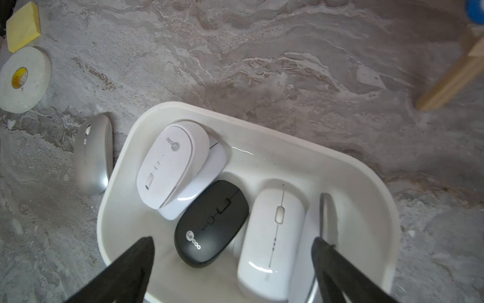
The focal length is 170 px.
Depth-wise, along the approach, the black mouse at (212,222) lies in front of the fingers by 7cm.
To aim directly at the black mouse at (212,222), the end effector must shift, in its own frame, down.
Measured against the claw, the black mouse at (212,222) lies left.
